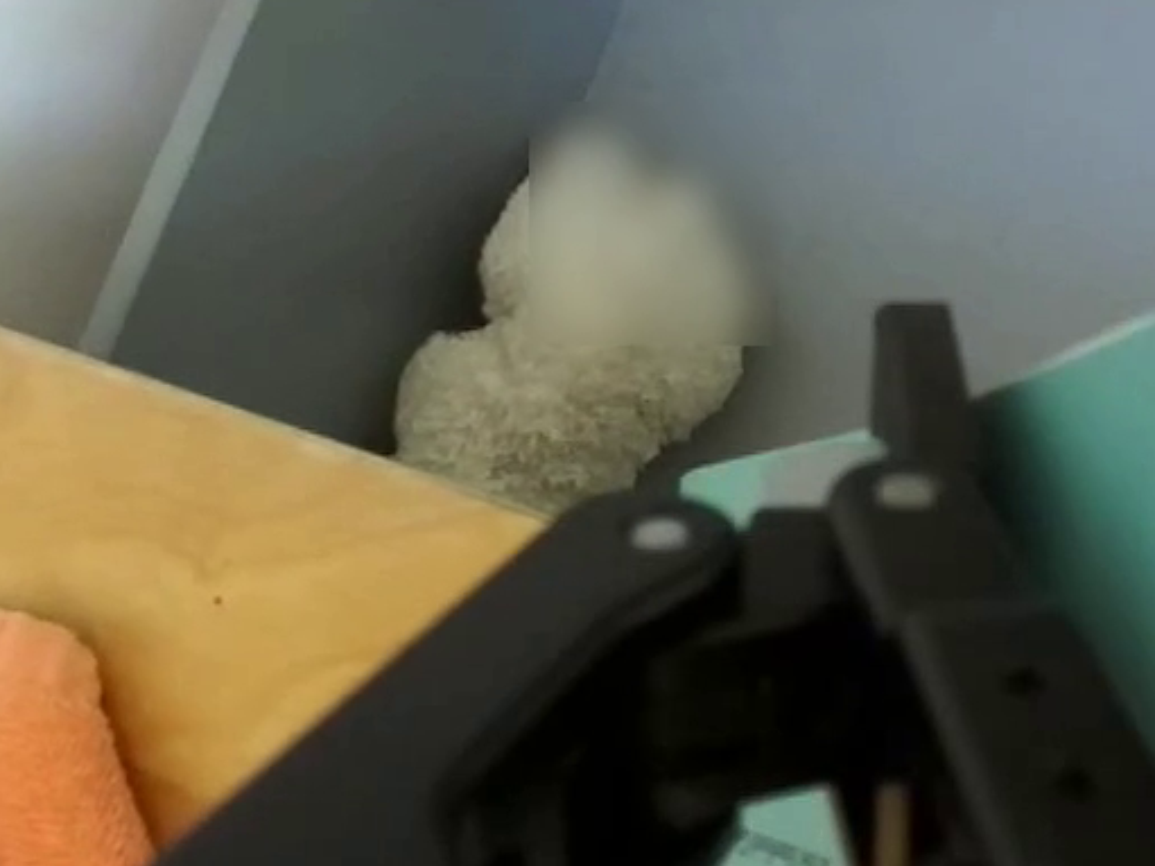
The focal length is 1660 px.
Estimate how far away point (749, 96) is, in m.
0.57
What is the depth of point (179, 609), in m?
0.31
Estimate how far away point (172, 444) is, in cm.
32.4
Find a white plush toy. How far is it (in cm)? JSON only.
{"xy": [550, 396], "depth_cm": 48.3}
